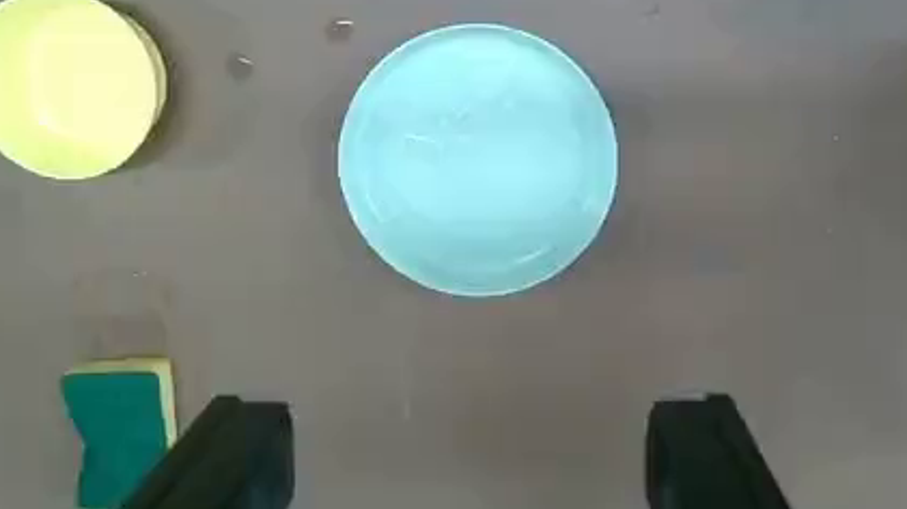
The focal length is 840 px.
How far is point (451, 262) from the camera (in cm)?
57.7
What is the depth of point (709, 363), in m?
0.602
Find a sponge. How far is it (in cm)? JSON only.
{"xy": [115, 425], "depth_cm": 57.8}
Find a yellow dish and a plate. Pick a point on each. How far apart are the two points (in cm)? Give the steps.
Yellow dish: at (65, 80), depth ≈ 55.3 cm
Plate: at (479, 158), depth ≈ 56.8 cm
Difference across the image ≈ 28.0 cm
Depth difference = 56.8 - 55.3 = 1.5 cm
Distance = √(difference across the image² + depth difference²) = √(28.0² + 1.5²) = 28.0 cm
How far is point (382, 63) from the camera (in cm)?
54.0
